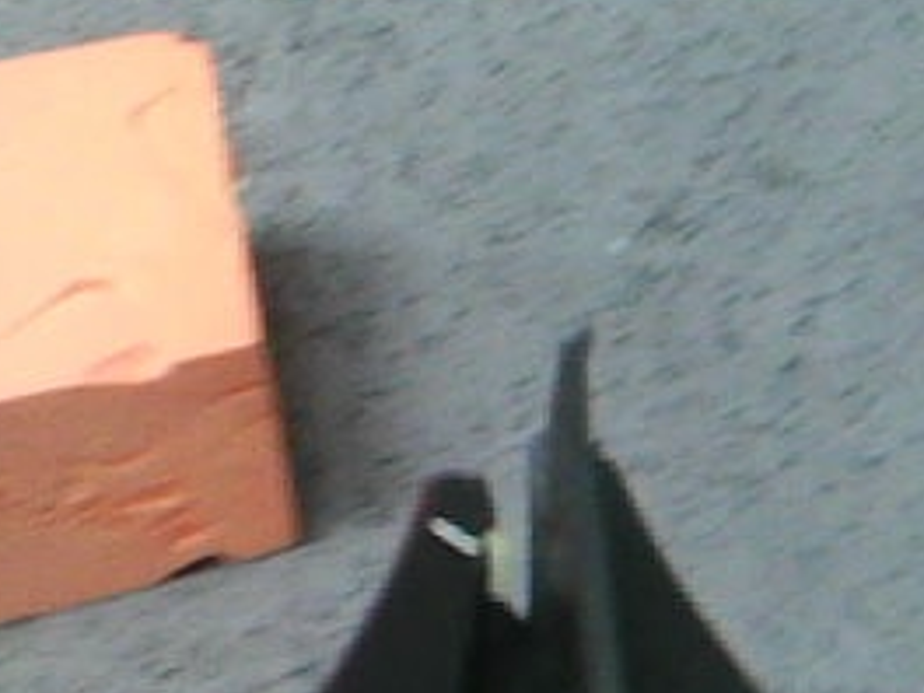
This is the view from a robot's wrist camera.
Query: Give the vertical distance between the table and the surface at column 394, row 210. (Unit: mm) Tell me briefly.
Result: It's 0 mm up.
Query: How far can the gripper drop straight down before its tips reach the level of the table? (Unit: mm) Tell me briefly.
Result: I'd estimate 140 mm.
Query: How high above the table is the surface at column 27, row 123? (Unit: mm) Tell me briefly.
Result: It's 60 mm up.
